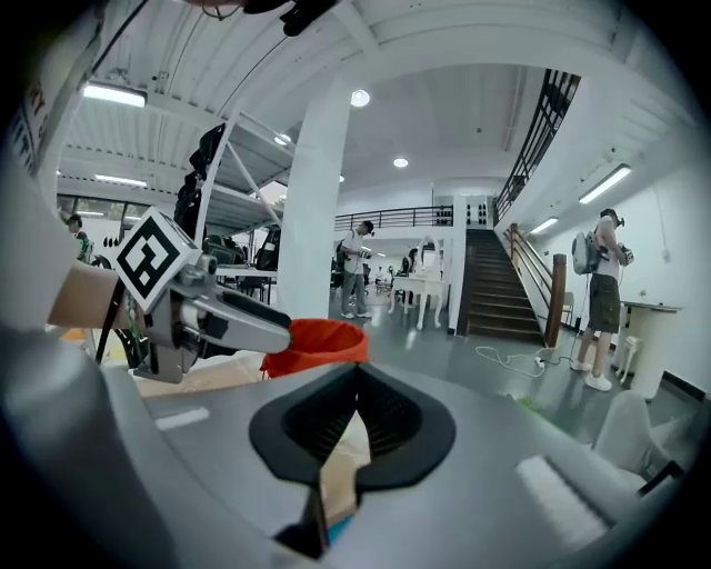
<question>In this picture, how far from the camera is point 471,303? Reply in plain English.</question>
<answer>The distance from the camera to point 471,303 is 257 cm.</answer>
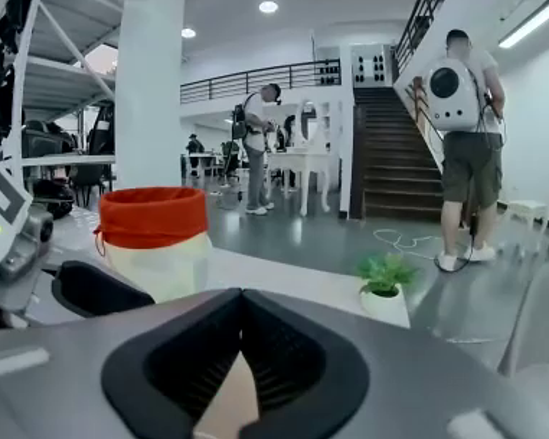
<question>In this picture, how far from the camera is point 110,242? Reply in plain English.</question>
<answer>The distance from the camera to point 110,242 is 26 cm.</answer>
